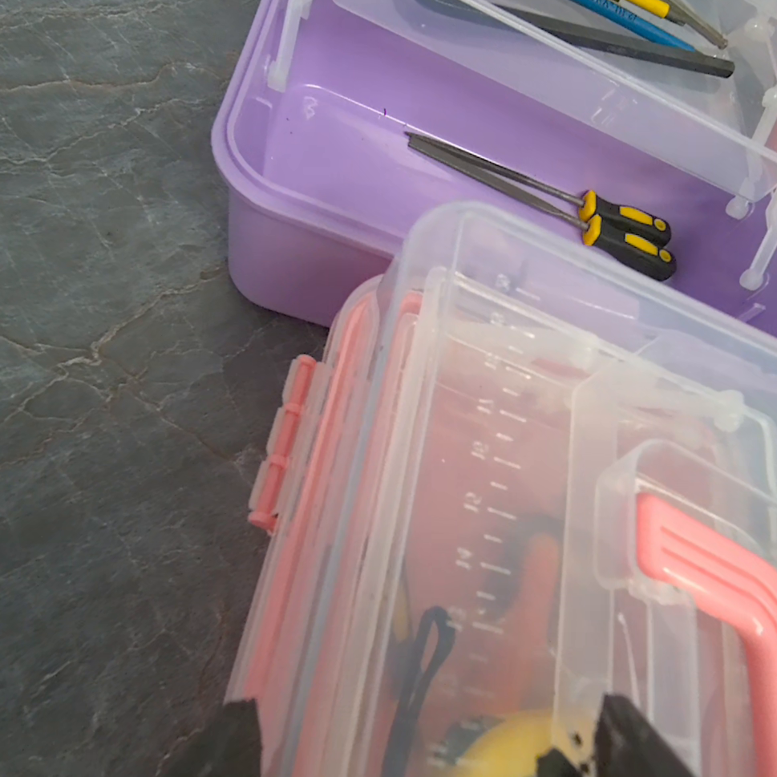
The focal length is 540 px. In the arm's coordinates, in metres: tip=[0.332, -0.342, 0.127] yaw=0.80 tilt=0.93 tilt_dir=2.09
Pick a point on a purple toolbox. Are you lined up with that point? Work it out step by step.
Purple toolbox: at (368, 144)
Going straight down, the gripper lands at: (298, 702)
Gap right in the picture ≈ 0.017 m
Gap up in the picture ≈ 0.260 m
Picture right, in the arm's axes = (cos(yaw), sin(yaw)) = (cos(0.80), sin(0.80)) = (0.697, 0.717)
Picture up, in the arm's axes = (-sin(yaw), cos(yaw)) = (-0.717, 0.697)
Move = gap right * picture right + gap up * picture up = 0.017 * (0.697, 0.717) + 0.260 * (-0.717, 0.697) = (-0.175, 0.193) m
Goal = tip + move = (0.332, -0.342) + (-0.175, 0.193) = (0.157, -0.149) m
Distance to move = sqrt((-0.175)^2 + 0.193^2) = 0.261 m
Lined up (within 0.02 m)? 0.261 >= 0.02, so no
